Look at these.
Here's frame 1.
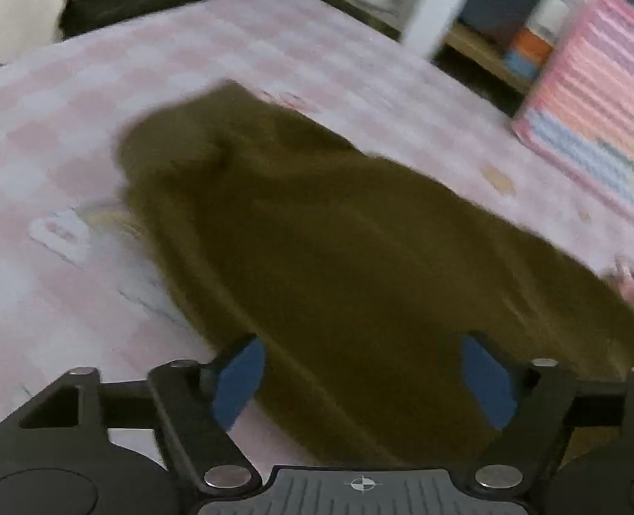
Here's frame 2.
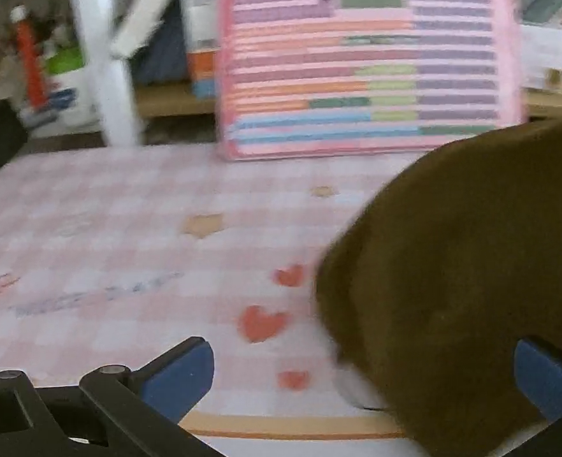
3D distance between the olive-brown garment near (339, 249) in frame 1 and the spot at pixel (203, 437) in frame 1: 15.9 cm
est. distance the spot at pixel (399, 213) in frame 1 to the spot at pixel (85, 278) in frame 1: 17.0 cm
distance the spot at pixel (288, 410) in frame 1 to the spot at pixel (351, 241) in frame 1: 9.1 cm
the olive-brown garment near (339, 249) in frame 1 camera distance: 22.5 cm
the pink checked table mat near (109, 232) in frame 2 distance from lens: 41.3 cm
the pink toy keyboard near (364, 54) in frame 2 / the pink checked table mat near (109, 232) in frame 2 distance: 29.8 cm
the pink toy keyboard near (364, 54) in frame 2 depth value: 45.0 cm
